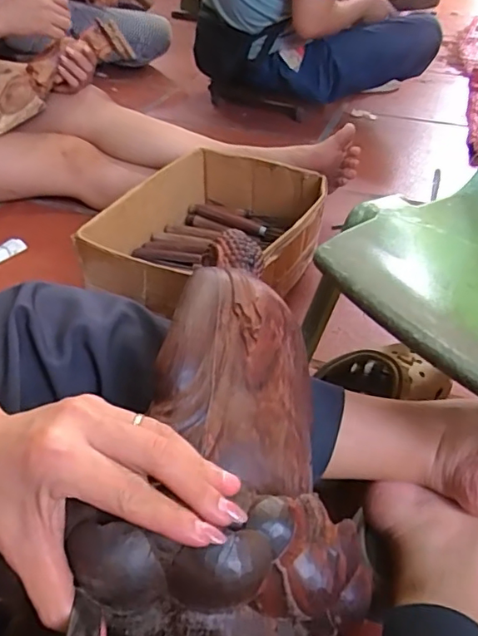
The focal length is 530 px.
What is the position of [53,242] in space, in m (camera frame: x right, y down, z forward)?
(-0.319, -0.132, 0.917)

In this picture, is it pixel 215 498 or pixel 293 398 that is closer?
pixel 215 498

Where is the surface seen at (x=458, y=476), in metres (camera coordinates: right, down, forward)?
(0.168, 0.121, 0.416)

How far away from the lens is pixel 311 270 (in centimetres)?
83.7

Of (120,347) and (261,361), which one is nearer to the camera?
(261,361)

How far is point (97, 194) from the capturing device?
3.172ft

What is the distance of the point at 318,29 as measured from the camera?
1.184 meters

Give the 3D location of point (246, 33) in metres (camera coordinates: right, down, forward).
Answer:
(0.019, -0.674, 1.214)

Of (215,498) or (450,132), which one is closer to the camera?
(215,498)

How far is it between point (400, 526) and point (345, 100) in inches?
45.36

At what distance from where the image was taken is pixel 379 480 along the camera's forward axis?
1.476 feet

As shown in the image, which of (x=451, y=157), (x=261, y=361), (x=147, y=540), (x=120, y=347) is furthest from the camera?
(x=451, y=157)

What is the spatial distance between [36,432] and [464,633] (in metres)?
0.289

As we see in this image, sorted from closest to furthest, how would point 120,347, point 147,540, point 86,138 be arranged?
point 147,540
point 120,347
point 86,138

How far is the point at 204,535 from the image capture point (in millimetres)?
249

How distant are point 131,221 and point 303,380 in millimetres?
429

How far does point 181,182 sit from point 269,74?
1.976 ft

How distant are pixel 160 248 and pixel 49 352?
0.410m

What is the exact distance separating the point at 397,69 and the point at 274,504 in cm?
119.5

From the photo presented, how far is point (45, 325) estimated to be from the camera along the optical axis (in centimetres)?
40.9

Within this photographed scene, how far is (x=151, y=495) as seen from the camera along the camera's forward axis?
0.818 ft

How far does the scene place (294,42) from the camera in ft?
3.929

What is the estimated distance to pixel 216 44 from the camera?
4.200ft
